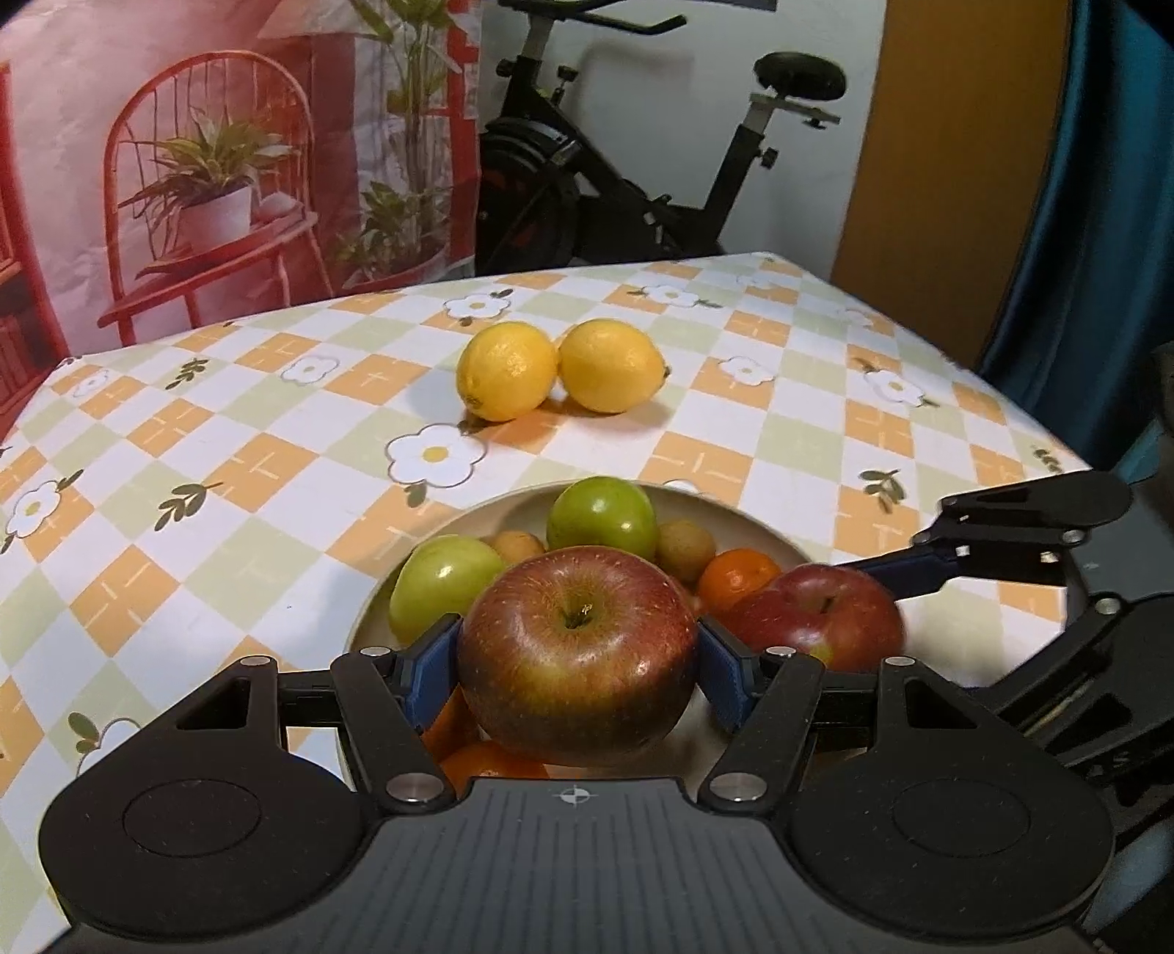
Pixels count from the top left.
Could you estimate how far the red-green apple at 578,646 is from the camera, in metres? Estimated at 0.120 metres.
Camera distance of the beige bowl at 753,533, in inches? Roughly 9.3 inches.
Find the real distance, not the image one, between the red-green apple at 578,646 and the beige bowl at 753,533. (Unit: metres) They're about 0.141 metres apart.
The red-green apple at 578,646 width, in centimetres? Around 5.8 centimetres across.
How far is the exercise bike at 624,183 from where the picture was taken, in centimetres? Roughly 108.2 centimetres.
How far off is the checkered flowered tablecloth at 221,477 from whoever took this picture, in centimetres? 27.4 centimetres from the camera.
